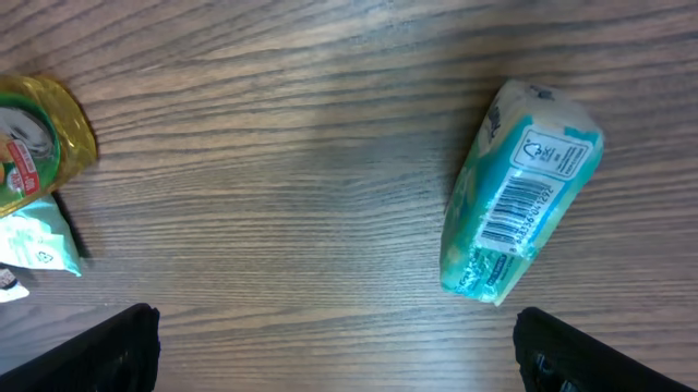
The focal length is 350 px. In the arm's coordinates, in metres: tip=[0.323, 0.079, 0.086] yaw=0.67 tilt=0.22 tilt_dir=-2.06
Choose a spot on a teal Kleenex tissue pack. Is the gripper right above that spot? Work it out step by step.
Teal Kleenex tissue pack: pixel (534, 157)
Spot straight below the gripper: (385, 173)
Offset right in the image ≈ 0.047 m
Offset up in the image ≈ 0.037 m
Image right, in the arm's axes = (cos(yaw), sin(yaw)) = (cos(0.67), sin(0.67)) = (0.784, 0.621)
Image up, in the arm's axes = (-sin(yaw), cos(yaw)) = (-0.621, 0.784)
Move = offset right × image right + offset up × image up = 0.047 × (0.784, 0.621) + 0.037 × (-0.621, 0.784) = (0.014, 0.058) m
Target = tip + move = (0.323, 0.079) + (0.014, 0.058) = (0.337, 0.137) m
Distance to move = √(0.014² + 0.058²) = 0.060 m
Lined up (within 0.02 m)? 0.060 ≥ 0.02, so no
